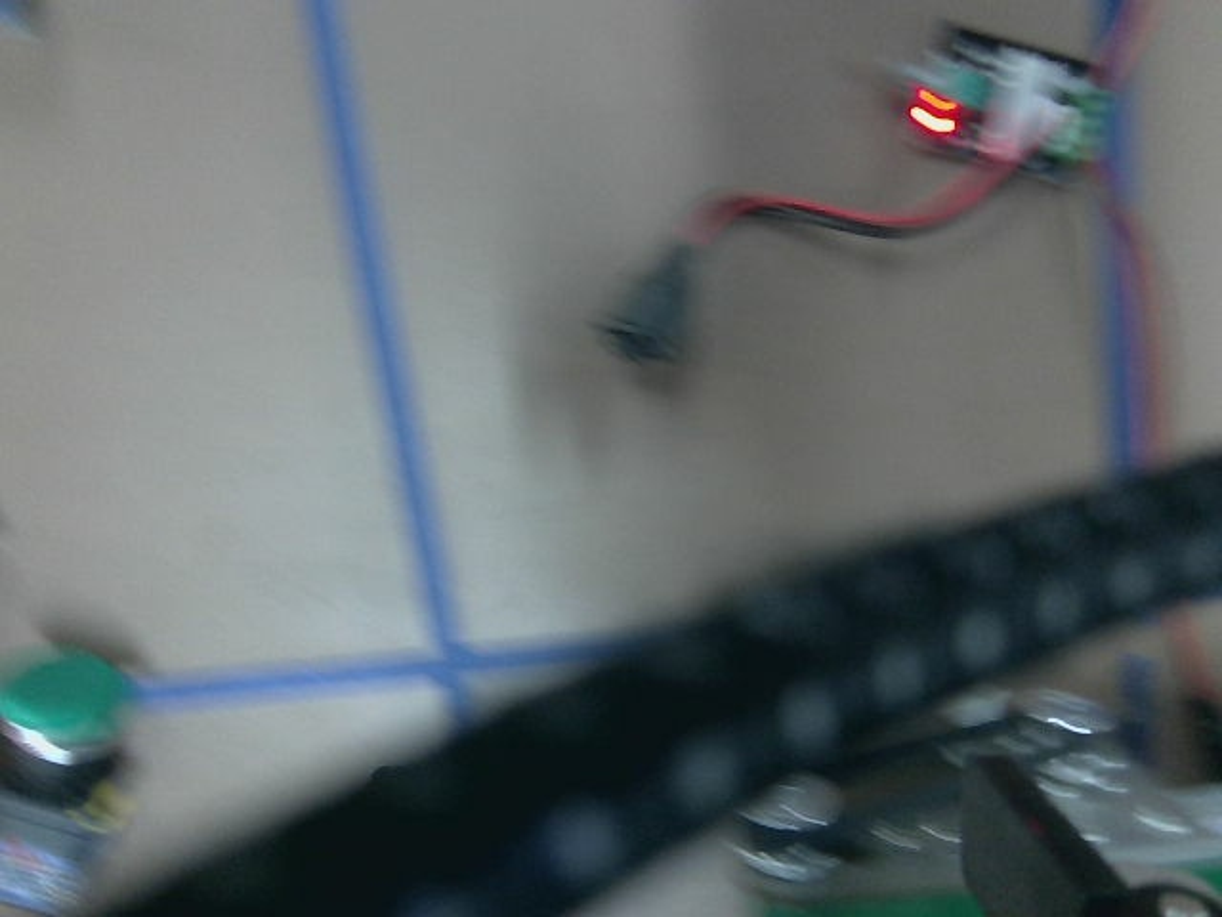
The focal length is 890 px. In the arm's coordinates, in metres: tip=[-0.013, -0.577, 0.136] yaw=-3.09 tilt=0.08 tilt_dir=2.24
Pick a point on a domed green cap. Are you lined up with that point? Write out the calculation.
Domed green cap: pixel (69, 696)
Where the gripper would land: (636, 555)
Gap right in the image: about -0.189 m
Gap up in the image: about -0.038 m
Image right, in the arm's axes = (cos(yaw), sin(yaw)) = (cos(-3.09), sin(-3.09)) = (-0.999, -0.052)
Image up, in the arm's axes = (-sin(yaw), cos(yaw)) = (0.052, -0.999)
Move = gap right * image right + gap up * image up = -0.189 * (-0.999, -0.052) + (-0.038) * (0.052, -0.999) = (0.187, 0.048) m
New position = tip + move = (-0.013, -0.577) + (0.187, 0.048) = (0.174, -0.529) m
Distance to move = sqrt(0.187^2 + 0.048^2) = 0.193 m
Lined up (within 0.02 m)? 0.193 >= 0.02, so no
